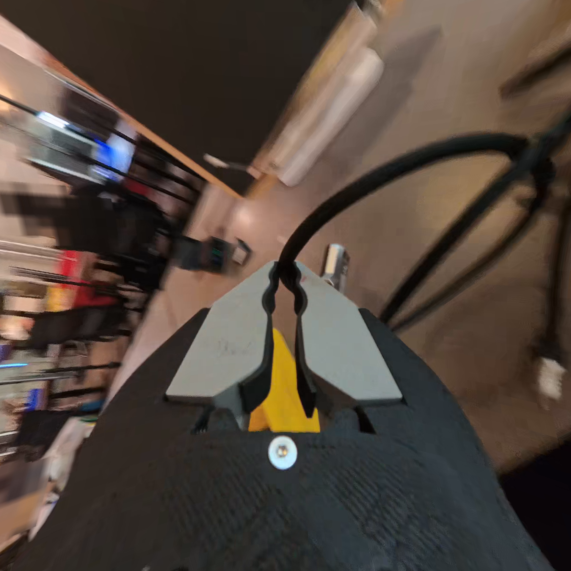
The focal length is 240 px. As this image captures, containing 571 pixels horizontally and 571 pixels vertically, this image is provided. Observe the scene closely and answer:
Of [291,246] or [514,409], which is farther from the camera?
[514,409]

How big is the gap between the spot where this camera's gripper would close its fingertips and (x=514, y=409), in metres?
0.238

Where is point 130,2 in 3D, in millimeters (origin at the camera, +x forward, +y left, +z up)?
(269, 174, 317)

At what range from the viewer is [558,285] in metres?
0.199

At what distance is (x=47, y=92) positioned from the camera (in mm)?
3903

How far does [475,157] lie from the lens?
0.253 metres

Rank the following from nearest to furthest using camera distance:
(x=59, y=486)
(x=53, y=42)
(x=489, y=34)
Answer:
(x=489, y=34), (x=53, y=42), (x=59, y=486)

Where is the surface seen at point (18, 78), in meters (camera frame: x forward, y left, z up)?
(3.689, 4.115, 3.190)

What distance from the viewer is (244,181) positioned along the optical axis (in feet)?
1.189

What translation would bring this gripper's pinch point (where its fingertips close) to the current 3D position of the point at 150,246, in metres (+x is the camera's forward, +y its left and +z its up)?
(2.020, 1.223, 0.343)

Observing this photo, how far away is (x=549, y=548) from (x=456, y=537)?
0.277 m

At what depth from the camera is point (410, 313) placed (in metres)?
0.273

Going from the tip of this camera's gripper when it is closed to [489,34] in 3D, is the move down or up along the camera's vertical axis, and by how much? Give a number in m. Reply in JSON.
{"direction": "up", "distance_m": 0.261}

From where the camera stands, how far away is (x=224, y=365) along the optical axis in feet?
0.239

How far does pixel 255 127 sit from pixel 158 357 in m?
0.344

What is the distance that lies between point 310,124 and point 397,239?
18.5 centimetres

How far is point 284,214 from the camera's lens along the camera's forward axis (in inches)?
17.52

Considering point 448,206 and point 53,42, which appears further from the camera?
point 53,42

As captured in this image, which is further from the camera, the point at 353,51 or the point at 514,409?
the point at 353,51

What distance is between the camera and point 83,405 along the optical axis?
3.500 meters

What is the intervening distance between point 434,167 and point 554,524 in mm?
336

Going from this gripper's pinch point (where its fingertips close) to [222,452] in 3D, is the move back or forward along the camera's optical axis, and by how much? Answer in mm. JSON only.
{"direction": "back", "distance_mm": 103}

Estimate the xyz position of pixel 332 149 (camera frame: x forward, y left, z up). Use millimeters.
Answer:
(390, -77, 221)

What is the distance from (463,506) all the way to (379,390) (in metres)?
0.026

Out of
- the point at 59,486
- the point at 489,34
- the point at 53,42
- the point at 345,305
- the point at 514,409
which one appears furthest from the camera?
the point at 59,486

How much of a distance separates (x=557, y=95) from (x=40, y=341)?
294.6 centimetres

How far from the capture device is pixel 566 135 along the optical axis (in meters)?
0.196
